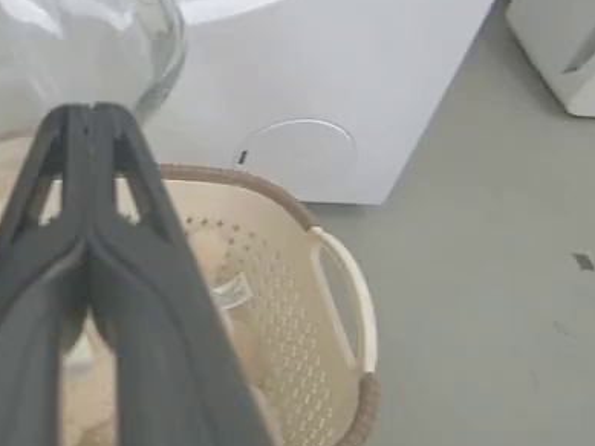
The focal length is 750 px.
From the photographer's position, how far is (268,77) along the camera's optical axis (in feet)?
2.099

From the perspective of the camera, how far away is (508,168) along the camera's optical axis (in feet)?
3.119

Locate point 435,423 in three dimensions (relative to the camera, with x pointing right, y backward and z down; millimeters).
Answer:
(107, -704, 163)

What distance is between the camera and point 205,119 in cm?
66.6

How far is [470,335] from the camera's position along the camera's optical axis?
775 millimetres

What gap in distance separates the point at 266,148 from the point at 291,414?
9.61 inches

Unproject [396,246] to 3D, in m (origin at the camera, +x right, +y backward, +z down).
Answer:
(0.095, -0.822, 0.021)

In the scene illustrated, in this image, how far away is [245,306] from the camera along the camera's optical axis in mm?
600

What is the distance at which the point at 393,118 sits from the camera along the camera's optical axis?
2.332ft

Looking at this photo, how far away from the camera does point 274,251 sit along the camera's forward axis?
617 mm

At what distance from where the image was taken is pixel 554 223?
90.9 centimetres

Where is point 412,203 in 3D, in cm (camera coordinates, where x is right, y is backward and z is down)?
(11.8, -87.0, -2.3)

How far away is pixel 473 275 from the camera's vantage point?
0.828 metres
